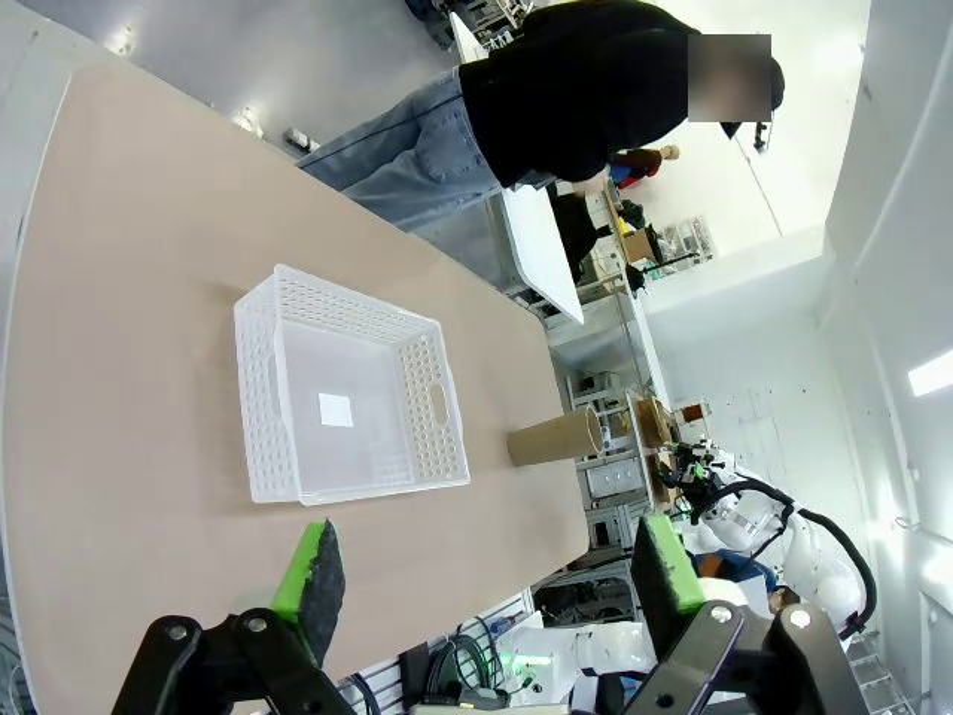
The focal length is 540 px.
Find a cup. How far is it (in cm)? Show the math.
Location: (554, 438)
Edges: (508, 452), (600, 428)
Apparent size = sqrt((600 - 508)**2 + (452 - 428)**2) = 95 px
Physical size ~ 17.1 cm
Depth = focal length * physical size / apparent size = 540 * 17.1 / 95 = 97.2 cm
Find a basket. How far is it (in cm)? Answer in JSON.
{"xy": [350, 388], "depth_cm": 61.7}
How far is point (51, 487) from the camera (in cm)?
28.3
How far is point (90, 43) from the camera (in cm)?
36.7
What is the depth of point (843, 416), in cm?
421.0
